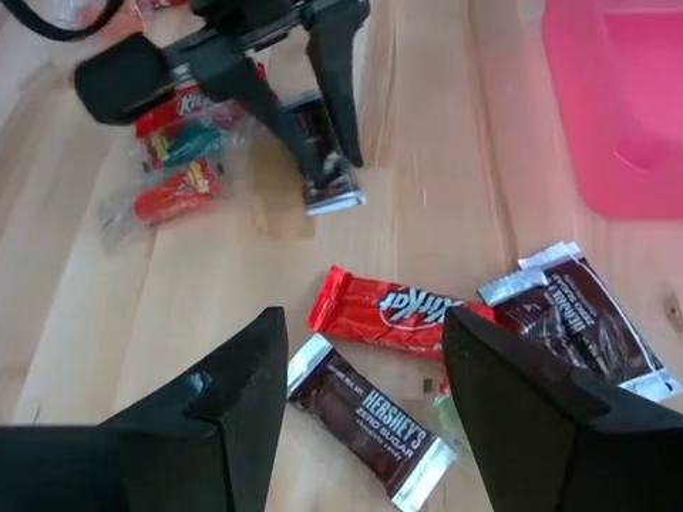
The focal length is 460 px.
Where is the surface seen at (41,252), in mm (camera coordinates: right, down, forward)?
(-164, -2, 250)

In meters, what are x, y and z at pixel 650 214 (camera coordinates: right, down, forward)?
(0.156, -0.021, 0.234)

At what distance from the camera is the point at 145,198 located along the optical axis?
25.3 cm

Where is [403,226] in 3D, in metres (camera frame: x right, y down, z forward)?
(0.033, -0.016, 0.246)

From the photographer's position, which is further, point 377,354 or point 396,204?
point 396,204

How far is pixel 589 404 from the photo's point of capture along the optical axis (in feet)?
0.21

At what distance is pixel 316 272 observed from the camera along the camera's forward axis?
236 mm

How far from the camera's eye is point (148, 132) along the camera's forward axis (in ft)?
0.90

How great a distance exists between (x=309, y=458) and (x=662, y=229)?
208mm

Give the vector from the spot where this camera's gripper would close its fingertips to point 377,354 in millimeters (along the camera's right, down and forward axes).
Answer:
(8, 28, 104)

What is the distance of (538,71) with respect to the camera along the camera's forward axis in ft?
0.97

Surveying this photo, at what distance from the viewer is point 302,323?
0.22 meters

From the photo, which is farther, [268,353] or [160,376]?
[160,376]

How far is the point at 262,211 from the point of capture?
0.26 meters

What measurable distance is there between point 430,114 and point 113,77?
175 mm

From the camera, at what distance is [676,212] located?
231 millimetres

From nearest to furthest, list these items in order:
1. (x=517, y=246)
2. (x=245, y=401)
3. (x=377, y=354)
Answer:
1. (x=245, y=401)
2. (x=377, y=354)
3. (x=517, y=246)

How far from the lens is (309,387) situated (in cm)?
20.3

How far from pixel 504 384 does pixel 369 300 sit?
138 mm

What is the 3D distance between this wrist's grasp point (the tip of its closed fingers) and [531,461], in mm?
45

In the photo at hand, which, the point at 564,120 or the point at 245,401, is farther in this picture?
the point at 564,120

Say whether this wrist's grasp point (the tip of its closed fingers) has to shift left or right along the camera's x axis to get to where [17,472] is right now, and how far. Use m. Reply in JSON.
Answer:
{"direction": "left", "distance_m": 0.034}

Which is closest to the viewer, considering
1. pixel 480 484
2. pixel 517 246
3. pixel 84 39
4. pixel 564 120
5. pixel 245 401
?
pixel 245 401

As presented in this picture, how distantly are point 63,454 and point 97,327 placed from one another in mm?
219

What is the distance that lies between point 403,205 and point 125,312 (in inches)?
6.06

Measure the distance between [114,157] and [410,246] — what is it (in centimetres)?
18.7

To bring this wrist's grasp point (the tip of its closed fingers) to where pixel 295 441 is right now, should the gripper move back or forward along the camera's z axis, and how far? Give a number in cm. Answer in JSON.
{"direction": "forward", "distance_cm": 8.9}
